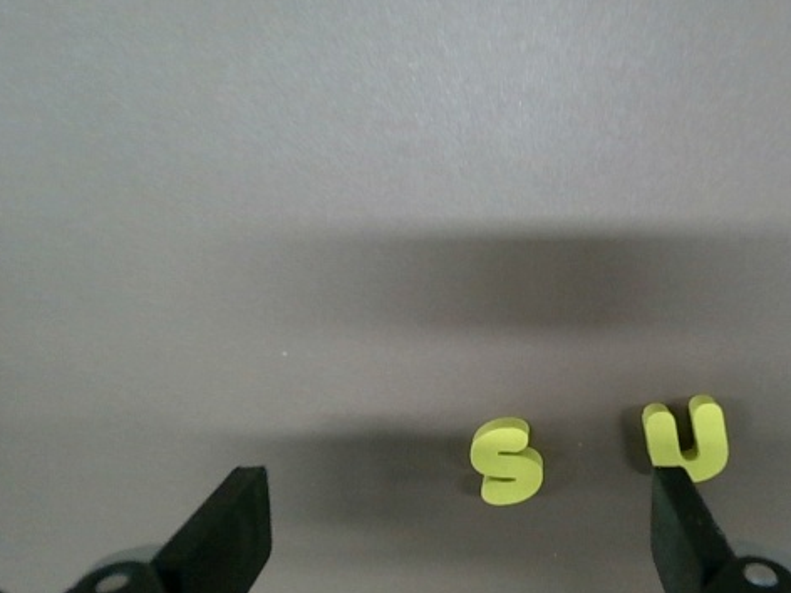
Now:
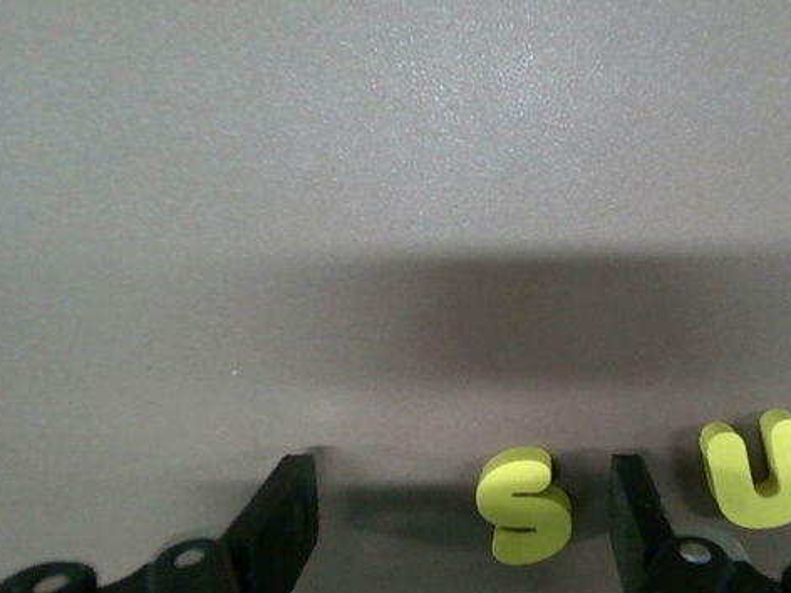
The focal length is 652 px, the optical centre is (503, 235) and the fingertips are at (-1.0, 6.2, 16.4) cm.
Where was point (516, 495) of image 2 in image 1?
[501, 453]
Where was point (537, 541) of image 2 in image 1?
[515, 488]
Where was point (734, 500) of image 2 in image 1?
[665, 462]
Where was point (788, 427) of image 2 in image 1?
[708, 409]
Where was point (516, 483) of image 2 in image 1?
[502, 444]
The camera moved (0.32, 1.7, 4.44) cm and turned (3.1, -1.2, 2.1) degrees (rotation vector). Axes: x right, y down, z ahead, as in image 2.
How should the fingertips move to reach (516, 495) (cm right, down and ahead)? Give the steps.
Same point in image 1: (501, 453)
Lens distortion: small
Without the rotation = (501, 453) rotated by (-3.1, 1.2, -2.1) degrees = (524, 493)
Shift in x = 524 - 516 = 8 px, too small to triangulate
Depth ~ 15.0 cm
Right of the camera = (x - centre x) * depth / focal length = (516 - 503) * 15.0 / 652 = 0.3 cm
Down from the camera = (y - centre y) * depth / focal length = (495 - 235) * 15.0 / 652 = 6.0 cm
From the fingertips = (right, down, depth) - fingertips = (0.3, 6.0, 15.0) - (-1.0, 6.2, 16.4) = (1.3, -0.2, -1.4) cm
Between the fingers? yes
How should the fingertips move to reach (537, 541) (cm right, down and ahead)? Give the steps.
Same point in image 1: (515, 488)
Lens distortion: small, but there's too little parallax to triangulate reliably
Depth ~ 15.1 cm
Right of the camera = (x - centre x) * depth / focal length = (537 - 503) * 15.1 / 652 = 0.8 cm
Down from the camera = (y - centre y) * depth / focal length = (541 - 235) * 15.1 / 652 = 7.1 cm
From the fingertips = (right, down, depth) - fingertips = (0.8, 7.1, 15.1) - (-1.0, 6.2, 16.4) = (1.8, 0.9, -1.3) cm
Between the fingers? yes
